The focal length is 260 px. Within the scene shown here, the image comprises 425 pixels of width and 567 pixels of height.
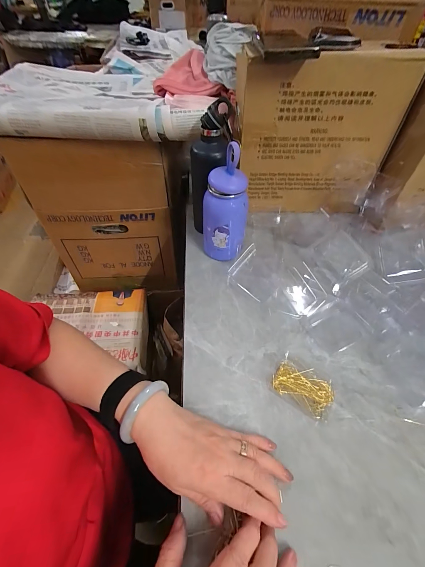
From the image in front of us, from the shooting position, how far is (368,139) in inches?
18.67

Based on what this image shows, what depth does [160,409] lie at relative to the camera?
0.27 metres

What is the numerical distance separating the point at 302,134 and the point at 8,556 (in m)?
0.62

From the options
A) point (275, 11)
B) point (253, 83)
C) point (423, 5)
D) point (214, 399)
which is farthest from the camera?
point (275, 11)

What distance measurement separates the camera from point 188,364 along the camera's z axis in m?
0.36

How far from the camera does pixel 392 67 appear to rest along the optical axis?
0.40 meters

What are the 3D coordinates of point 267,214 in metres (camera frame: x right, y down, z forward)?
(0.126, -0.159, 0.597)

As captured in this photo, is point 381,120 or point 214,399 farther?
point 381,120

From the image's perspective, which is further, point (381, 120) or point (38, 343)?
point (381, 120)

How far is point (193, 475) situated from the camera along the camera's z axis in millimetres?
238

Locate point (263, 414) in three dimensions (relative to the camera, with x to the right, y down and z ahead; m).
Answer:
(0.062, 0.160, 0.318)

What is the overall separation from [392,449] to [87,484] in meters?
0.33

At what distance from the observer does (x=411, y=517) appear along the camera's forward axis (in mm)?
260

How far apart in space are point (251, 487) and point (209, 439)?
54mm

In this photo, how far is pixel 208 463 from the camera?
245 mm

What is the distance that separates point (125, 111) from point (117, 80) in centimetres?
50.9

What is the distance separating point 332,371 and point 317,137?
0.41 metres

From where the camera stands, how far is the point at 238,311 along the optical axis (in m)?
0.42

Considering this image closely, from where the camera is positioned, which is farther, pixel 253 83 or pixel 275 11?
pixel 275 11

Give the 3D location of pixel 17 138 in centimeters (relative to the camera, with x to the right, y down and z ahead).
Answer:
(-36.7, -27.3, 49.0)

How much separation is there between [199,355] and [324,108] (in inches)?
17.89

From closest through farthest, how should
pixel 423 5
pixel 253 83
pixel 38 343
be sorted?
1. pixel 38 343
2. pixel 253 83
3. pixel 423 5

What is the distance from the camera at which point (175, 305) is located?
797mm
